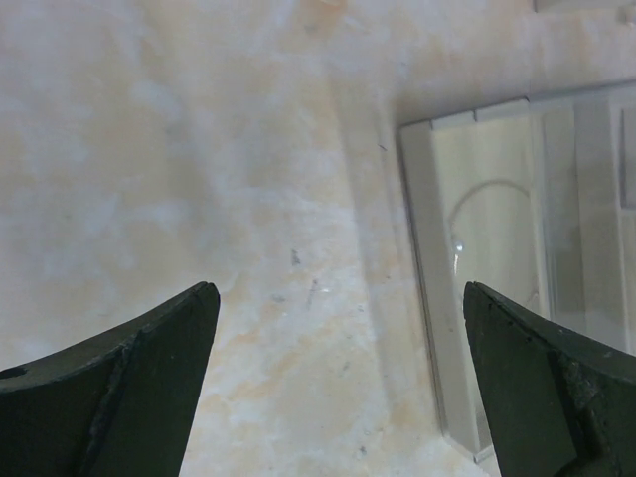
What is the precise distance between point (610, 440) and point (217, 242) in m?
0.203

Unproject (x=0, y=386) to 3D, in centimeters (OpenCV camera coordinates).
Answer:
(-4.7, 2.2, 6.5)

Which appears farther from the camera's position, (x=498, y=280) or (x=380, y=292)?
(x=498, y=280)

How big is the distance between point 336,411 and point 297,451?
0.111 feet

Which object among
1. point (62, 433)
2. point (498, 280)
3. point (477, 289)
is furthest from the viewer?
point (498, 280)

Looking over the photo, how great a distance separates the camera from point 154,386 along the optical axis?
100mm

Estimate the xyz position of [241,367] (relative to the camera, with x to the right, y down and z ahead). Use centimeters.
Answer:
(-4.4, 7.5, 25.1)

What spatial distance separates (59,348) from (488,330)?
0.199 meters

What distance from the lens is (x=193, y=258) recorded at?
234mm

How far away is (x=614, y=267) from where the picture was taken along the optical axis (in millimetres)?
327

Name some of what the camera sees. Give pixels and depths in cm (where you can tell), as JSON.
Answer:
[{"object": "box", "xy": [432, 298], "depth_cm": 29.7}, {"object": "thin silver wire hoop", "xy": [482, 199]}]

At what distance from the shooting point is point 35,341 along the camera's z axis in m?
0.209

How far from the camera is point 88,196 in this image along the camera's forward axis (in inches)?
8.34

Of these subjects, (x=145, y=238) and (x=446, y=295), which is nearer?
(x=145, y=238)

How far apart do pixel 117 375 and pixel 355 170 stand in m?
0.206

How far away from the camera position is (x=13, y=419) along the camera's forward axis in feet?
0.191

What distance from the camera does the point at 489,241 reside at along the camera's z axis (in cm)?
31.7

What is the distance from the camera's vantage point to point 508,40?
30.9cm
